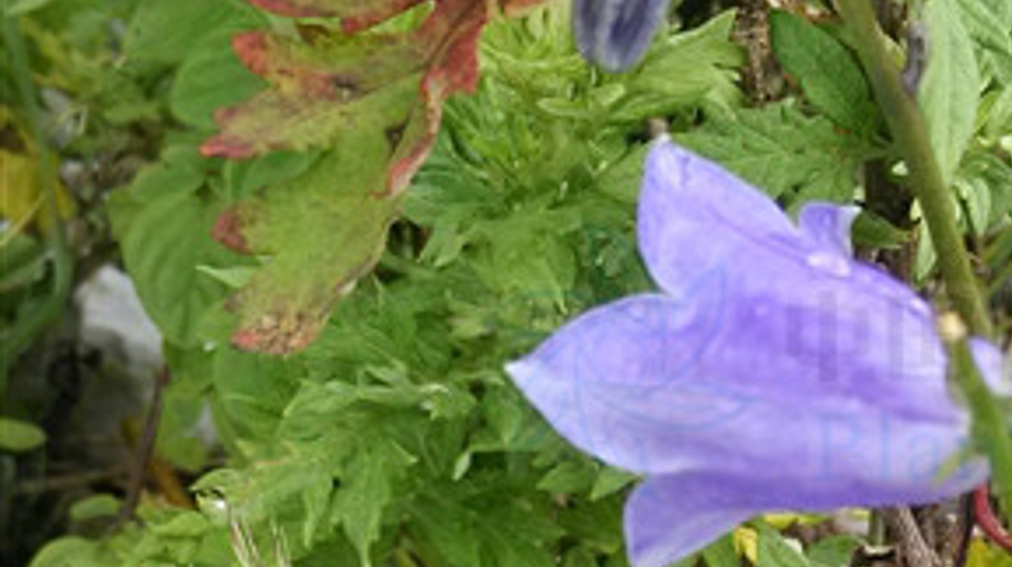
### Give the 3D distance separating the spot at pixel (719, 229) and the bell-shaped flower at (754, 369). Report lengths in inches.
0.7 inches

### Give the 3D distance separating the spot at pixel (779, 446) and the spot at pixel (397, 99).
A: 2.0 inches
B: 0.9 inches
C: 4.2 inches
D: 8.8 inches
C

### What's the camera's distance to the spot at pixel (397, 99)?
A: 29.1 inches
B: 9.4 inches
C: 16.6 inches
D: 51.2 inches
C

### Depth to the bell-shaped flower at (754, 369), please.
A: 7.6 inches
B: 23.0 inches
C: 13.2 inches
C

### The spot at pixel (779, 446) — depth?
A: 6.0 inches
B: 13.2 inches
B

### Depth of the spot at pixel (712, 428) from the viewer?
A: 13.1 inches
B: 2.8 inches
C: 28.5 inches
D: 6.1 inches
A

